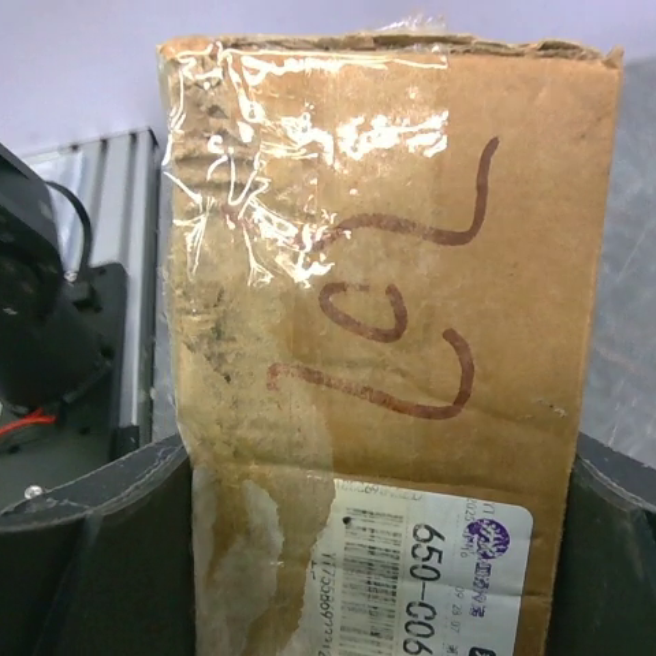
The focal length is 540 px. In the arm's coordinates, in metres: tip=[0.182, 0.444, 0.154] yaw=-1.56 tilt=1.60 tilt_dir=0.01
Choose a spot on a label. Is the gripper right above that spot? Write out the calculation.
Label: at (417, 573)
Spot straight below the gripper: (376, 403)
Offset right in the picture ~ 0.010 m
Offset up in the picture ~ -0.056 m
Picture right, in the arm's axes = (cos(yaw), sin(yaw)) = (cos(-1.56), sin(-1.56)) = (0.011, -1.000)
Picture up, in the arm's axes = (-sin(yaw), cos(yaw)) = (1.000, 0.011)
Move = offset right * picture right + offset up * picture up = 0.010 * (0.011, -1.000) + (-0.056) * (1.000, 0.011) = (-0.056, -0.011) m
Target = tip + move = (0.182, 0.444) + (-0.056, -0.011) = (0.126, 0.433) m
Distance to move = sqrt((-0.056)**2 + (-0.011)**2) = 0.057 m
Lined up (within 0.02 m)? 0.057 >= 0.02, so no
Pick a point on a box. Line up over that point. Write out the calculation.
Box: at (390, 197)
Spot straight below the gripper: (376, 403)
Offset right in the picture ~ 0.009 m
Offset up in the picture ~ -0.015 m, after correcting for the viewing angle (in raw pixels, the point is above the landing spot)
Picture right, in the arm's axes = (cos(yaw), sin(yaw)) = (cos(-1.56), sin(-1.56)) = (0.011, -1.000)
Picture up, in the arm's axes = (-sin(yaw), cos(yaw)) = (1.000, 0.011)
Move = offset right * picture right + offset up * picture up = 0.009 * (0.011, -1.000) + (-0.015) * (1.000, 0.011) = (-0.015, -0.009) m
Target = tip + move = (0.182, 0.444) + (-0.015, -0.009) = (0.167, 0.435) m
Distance to move = sqrt((-0.015)**2 + (-0.009)**2) = 0.017 m
Lined up already (within 0.02 m)? 0.017 < 0.02, so yes
